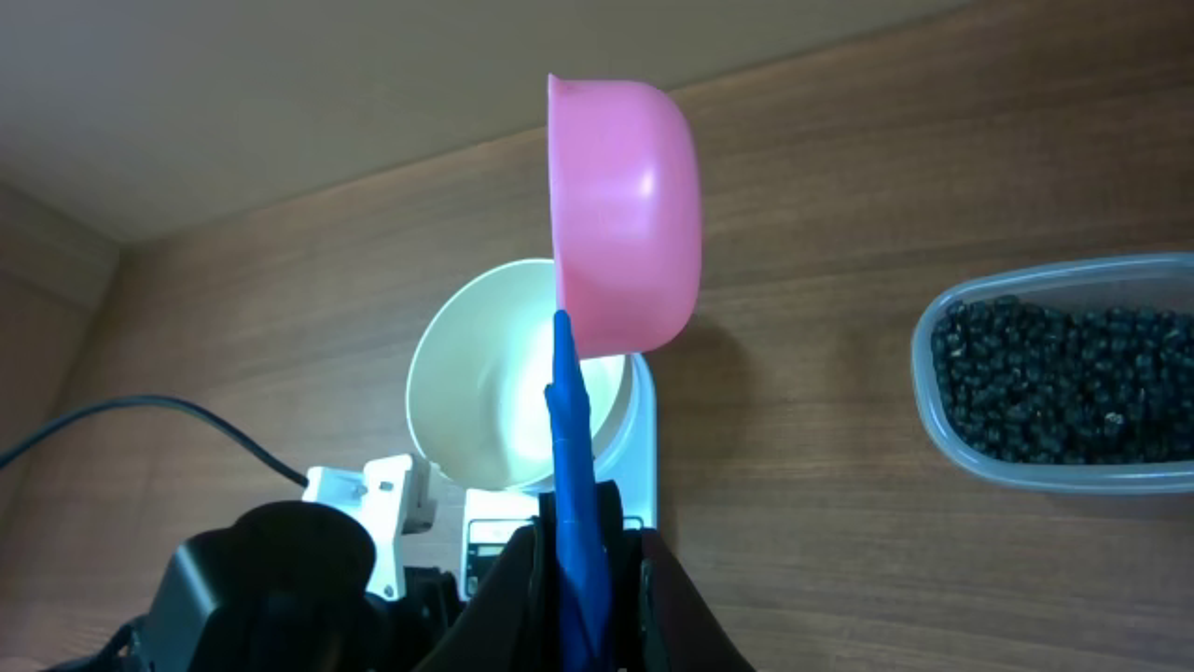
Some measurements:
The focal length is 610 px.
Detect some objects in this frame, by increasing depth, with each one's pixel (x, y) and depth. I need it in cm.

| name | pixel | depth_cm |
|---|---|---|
| clear plastic container | [1163, 280] | 31.5 |
| digital kitchen scale | [491, 518] | 45.7 |
| white bowl | [478, 378] | 47.6 |

